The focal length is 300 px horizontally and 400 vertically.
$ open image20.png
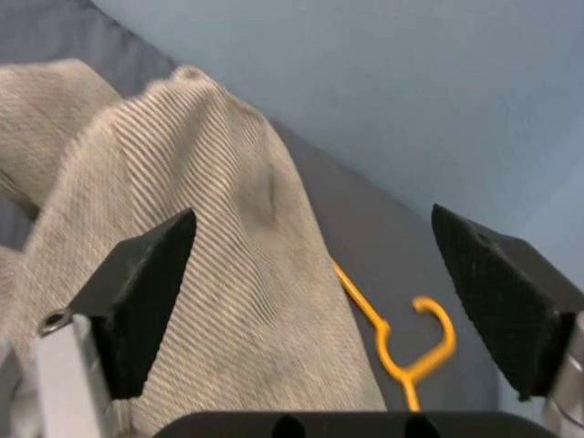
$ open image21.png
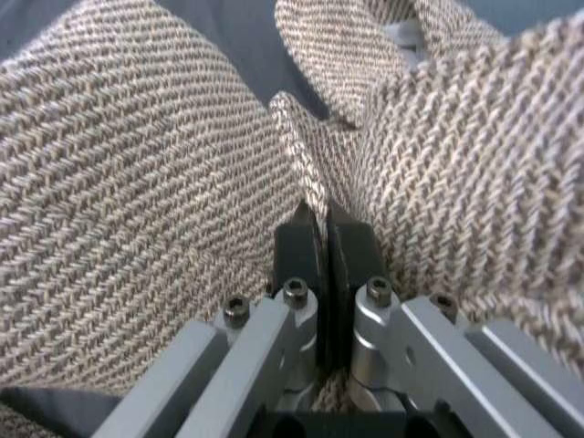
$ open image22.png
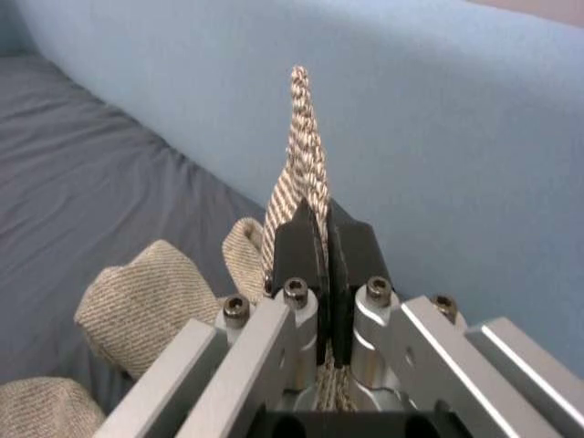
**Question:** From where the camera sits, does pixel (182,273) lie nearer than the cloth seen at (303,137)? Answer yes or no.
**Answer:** no

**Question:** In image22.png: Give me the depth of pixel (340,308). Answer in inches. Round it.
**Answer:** 4 inches

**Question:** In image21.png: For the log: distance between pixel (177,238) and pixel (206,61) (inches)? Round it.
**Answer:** 3 inches

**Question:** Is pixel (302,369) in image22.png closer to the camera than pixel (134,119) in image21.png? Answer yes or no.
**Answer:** yes

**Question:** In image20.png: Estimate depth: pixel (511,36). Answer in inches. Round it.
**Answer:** 15 inches

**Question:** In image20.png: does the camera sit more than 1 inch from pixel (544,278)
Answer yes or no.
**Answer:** yes

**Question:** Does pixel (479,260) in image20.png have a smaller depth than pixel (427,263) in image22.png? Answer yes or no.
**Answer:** yes

